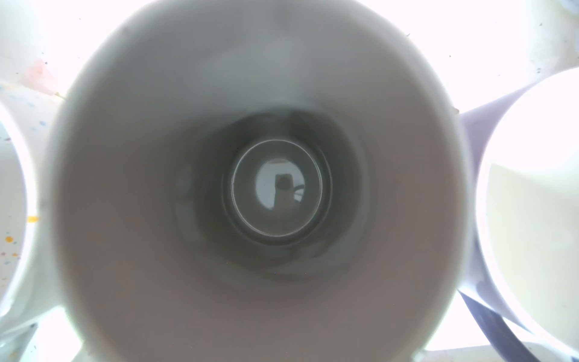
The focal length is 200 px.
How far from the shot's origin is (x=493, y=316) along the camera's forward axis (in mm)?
112

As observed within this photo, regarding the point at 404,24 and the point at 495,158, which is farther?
the point at 404,24

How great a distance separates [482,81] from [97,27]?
1.017ft

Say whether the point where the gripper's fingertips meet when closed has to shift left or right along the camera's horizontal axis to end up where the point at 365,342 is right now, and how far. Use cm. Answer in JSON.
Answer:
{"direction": "right", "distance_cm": 1.9}

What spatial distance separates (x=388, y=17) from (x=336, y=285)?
19.2 cm

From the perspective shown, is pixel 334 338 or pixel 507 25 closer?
pixel 334 338

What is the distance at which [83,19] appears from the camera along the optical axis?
16.5cm

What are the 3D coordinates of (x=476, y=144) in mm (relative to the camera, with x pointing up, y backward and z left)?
(9, -68, -65)

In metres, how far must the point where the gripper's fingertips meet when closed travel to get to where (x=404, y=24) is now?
0.201

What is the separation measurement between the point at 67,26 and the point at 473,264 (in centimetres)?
29.4

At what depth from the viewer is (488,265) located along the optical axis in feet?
0.206

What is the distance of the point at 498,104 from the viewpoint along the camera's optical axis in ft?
0.226

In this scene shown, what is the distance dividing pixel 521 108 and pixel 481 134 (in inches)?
0.52

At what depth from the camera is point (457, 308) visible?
152 mm

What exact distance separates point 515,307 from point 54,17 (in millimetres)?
319

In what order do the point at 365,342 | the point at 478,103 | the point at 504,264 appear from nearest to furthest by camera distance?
the point at 365,342 → the point at 504,264 → the point at 478,103

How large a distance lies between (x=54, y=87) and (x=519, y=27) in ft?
1.224

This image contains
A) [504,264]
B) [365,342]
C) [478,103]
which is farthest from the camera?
[478,103]

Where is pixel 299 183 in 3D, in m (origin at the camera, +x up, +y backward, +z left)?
(-0.006, -0.140, -0.012)

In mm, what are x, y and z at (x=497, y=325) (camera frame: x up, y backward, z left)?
(-76, -110, -116)

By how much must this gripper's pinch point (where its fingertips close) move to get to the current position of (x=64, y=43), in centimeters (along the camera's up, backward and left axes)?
(15.0, -7.1, 17.6)

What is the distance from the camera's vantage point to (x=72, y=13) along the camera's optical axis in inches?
6.53

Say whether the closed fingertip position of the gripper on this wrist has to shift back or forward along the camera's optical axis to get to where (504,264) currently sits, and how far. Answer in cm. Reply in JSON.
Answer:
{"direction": "back", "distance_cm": 3.1}

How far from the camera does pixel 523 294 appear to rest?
62mm

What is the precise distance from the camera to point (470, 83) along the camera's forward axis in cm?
15.9

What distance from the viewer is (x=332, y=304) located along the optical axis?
58mm

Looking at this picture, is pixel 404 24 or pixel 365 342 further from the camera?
pixel 404 24
